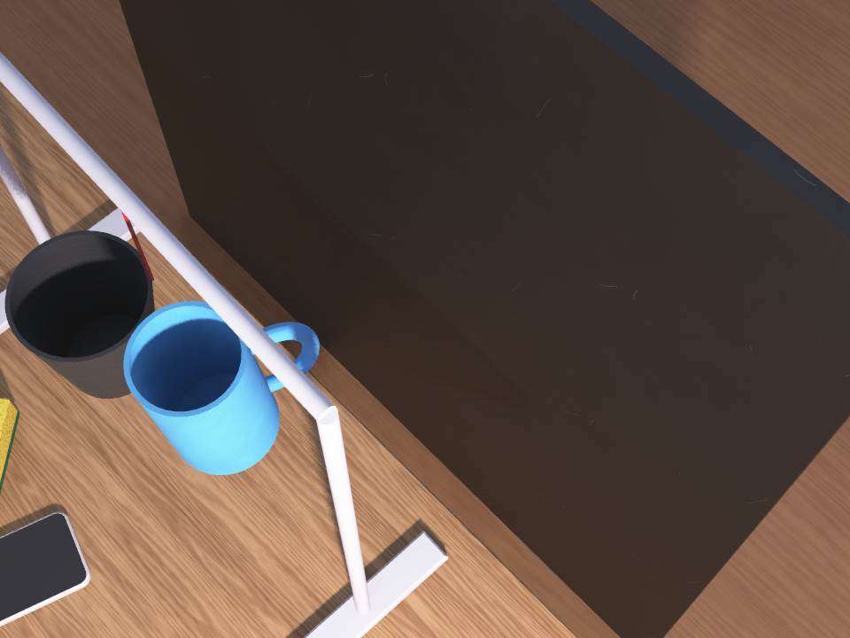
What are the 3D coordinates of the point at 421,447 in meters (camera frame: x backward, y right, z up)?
(-1.969, -0.006, -0.198)

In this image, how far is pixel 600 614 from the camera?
184.4 centimetres

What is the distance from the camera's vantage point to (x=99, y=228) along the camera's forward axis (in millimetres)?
1192

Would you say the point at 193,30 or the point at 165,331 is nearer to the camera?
the point at 165,331

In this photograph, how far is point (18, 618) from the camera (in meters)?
1.048

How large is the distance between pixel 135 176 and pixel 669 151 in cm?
144.5

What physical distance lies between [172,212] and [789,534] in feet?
3.652

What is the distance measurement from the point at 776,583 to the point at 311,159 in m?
0.950

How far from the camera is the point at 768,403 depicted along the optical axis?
3.385 ft

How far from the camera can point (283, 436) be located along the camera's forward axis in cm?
111.8

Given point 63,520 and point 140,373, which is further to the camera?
point 63,520

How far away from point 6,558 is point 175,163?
1.015m

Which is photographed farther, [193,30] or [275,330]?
[193,30]

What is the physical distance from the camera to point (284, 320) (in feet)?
6.761

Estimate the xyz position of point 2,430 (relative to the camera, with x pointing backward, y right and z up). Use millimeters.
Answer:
(-1086, -358, -94)

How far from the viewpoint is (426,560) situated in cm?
105.9

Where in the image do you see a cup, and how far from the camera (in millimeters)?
[81, 307], 873 millimeters

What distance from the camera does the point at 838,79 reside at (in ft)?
7.423
